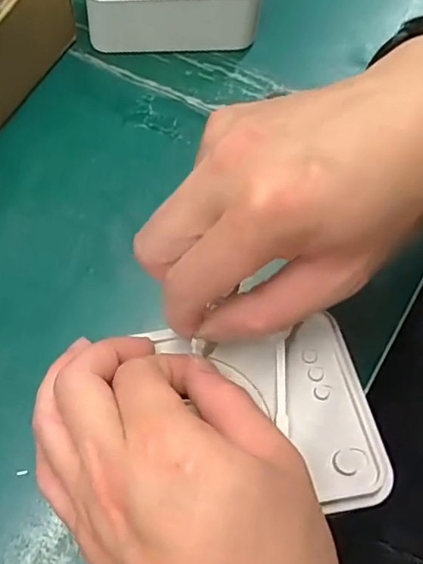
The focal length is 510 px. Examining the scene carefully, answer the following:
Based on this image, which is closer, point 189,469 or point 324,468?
point 189,469

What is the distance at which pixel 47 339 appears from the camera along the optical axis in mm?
286

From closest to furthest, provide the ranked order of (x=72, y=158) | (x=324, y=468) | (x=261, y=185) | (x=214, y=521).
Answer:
(x=214, y=521) < (x=261, y=185) < (x=324, y=468) < (x=72, y=158)

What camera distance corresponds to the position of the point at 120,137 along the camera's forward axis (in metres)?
0.370

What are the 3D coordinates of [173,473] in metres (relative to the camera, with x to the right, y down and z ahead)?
(-0.013, 0.062, 0.158)

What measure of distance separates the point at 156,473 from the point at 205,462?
0.054 feet

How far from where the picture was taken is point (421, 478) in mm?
388

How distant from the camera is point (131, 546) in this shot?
0.157 meters

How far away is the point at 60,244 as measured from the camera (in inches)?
12.44

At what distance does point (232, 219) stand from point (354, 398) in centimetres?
11.1

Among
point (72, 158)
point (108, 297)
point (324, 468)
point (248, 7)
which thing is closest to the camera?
point (324, 468)

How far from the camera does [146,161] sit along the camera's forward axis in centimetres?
35.8

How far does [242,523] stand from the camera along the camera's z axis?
152mm

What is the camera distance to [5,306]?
11.46 inches

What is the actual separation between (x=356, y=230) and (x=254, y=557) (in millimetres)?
115

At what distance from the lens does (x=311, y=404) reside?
239mm

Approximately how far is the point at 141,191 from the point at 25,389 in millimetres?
152

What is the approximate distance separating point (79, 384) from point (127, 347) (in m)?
0.035

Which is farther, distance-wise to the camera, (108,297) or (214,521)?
(108,297)

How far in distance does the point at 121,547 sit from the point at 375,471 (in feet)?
0.391

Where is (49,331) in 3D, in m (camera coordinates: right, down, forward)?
(-0.098, 0.031, 0.289)

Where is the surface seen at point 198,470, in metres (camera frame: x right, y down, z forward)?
(-0.005, 0.061, 0.159)

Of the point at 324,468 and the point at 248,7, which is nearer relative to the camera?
the point at 324,468
